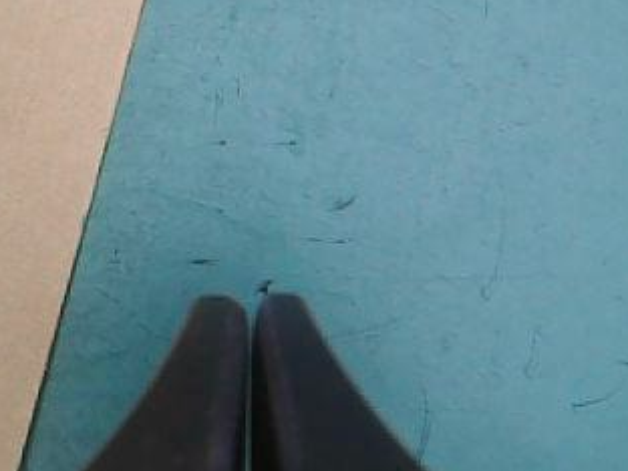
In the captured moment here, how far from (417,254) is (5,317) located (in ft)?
0.38

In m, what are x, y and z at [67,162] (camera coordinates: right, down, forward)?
(-0.070, -0.020, 0.277)

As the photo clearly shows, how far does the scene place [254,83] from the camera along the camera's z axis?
28.5 cm

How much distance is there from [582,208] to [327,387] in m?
0.21

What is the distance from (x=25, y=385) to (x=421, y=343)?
10.9 cm

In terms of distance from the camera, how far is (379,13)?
290mm

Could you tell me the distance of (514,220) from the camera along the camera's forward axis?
29.1 cm

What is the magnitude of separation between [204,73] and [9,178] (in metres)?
0.06

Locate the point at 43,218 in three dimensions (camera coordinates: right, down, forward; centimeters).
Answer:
(-7.6, -0.4, 27.6)

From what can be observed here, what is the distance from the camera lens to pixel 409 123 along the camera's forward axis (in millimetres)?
289

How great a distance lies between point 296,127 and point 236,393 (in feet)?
0.63

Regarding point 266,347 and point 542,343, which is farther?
point 542,343

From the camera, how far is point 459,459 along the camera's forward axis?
286mm

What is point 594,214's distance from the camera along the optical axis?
293 millimetres

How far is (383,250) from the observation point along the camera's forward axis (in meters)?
0.29

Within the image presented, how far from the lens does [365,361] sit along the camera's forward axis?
0.28 m

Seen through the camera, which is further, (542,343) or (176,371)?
(542,343)

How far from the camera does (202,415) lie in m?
0.09

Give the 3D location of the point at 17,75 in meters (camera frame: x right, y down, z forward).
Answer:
(-0.085, -0.045, 0.277)

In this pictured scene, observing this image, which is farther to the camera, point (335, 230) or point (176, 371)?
point (335, 230)

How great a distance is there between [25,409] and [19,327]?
2.2cm
